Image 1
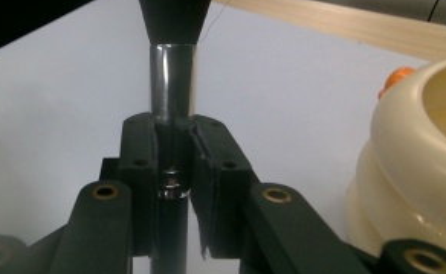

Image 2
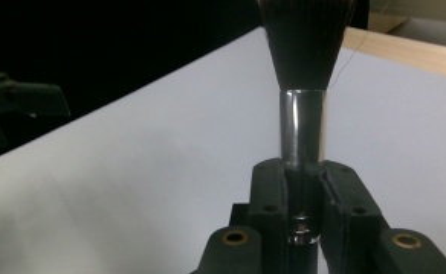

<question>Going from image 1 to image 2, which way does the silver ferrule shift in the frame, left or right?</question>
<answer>Right.</answer>
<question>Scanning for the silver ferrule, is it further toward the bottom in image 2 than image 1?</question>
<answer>Yes.</answer>
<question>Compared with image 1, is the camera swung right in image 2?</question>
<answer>No.</answer>
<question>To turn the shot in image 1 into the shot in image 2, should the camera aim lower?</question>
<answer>No.</answer>
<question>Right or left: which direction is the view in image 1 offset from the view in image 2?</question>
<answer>Right.</answer>
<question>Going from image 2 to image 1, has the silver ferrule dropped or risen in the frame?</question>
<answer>Risen.</answer>
